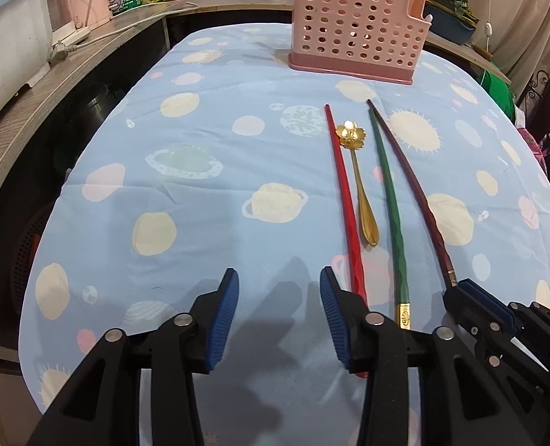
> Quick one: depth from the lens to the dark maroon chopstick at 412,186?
7.0 inches
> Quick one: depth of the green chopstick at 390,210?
6.6 inches
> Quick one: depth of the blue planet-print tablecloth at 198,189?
6.8 inches
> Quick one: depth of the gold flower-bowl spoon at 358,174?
7.3 inches
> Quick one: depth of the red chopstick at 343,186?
6.9 inches
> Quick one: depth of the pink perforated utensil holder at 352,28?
8.3 inches
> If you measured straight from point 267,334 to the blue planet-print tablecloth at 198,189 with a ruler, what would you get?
4.4 inches
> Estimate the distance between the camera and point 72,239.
5.8 inches
